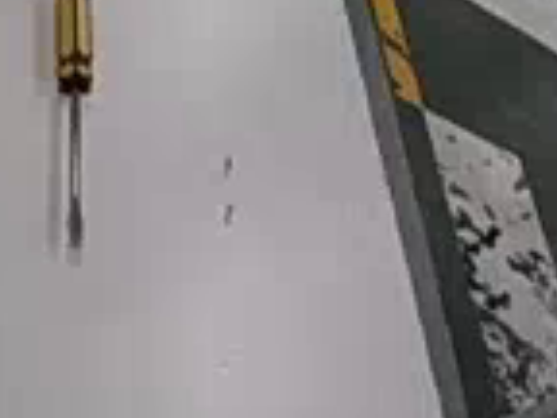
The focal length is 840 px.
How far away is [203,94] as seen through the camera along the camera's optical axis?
51.8cm

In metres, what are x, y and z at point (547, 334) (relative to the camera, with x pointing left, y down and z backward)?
(-0.647, 0.310, -2.160)

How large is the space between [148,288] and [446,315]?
159.9cm

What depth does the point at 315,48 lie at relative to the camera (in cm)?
64.0

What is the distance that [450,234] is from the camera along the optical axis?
84.49 inches

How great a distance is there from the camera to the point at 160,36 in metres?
0.53

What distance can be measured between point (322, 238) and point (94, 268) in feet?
0.55

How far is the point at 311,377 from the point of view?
437 mm

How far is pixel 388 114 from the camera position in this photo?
2299 millimetres

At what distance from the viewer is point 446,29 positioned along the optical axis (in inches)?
113.45

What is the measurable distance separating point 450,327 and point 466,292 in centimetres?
15.0

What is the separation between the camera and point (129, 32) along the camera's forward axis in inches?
19.94

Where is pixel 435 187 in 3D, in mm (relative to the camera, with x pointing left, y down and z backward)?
(-389, -53, -2228)

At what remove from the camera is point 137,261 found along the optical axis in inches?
15.96

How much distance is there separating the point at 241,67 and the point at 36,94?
173mm

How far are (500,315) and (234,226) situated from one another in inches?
67.36

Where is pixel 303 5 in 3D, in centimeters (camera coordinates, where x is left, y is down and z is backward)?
(-1.7, -15.8, -66.9)
